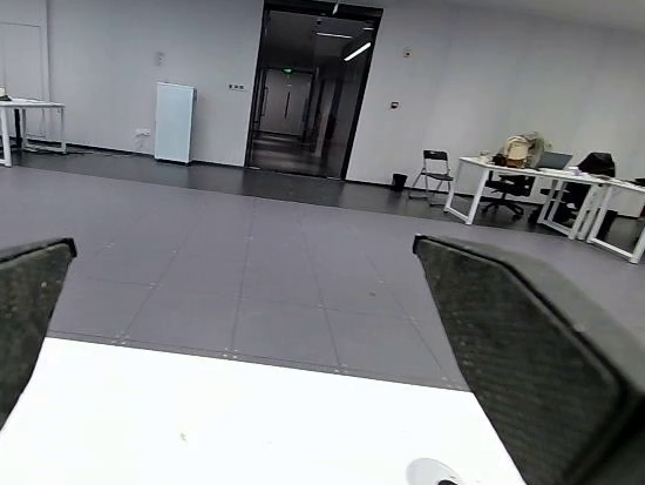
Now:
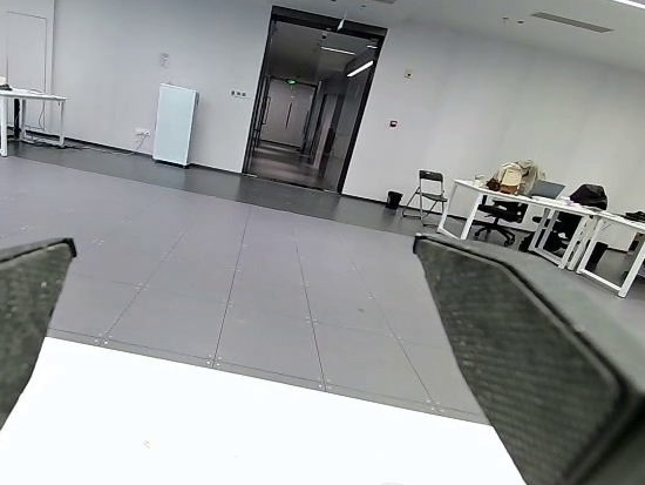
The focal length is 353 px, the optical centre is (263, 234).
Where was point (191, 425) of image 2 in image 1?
[217, 413]
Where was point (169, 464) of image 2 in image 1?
[199, 450]
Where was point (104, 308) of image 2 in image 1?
[120, 309]
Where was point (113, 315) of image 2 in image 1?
[129, 315]
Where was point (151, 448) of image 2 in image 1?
[181, 435]
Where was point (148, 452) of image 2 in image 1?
[178, 440]
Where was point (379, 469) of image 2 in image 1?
[400, 444]
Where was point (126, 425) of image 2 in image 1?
[155, 416]
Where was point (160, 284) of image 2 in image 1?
[172, 282]
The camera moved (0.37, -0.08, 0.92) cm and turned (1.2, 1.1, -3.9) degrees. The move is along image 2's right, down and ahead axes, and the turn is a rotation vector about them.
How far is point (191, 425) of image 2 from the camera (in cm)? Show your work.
In image 1: (217, 413)
Lens distortion: small
Corrected for the turn = (217, 413) rotated by (-1.2, -1.1, 3.9) degrees = (197, 419)
Parallax in x = 197 − 191 = 6 px, too small to triangulate
Depth by eye ≈ 34.3 cm
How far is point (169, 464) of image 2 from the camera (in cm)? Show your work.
In image 1: (199, 450)
Lens distortion: small
Corrected for the turn = (199, 450) rotated by (-1.2, -1.1, 3.9) degrees = (176, 456)
Parallax in y = 456 − 464 = -8 px, too small to triangulate
Depth by eye ≈ 30.7 cm
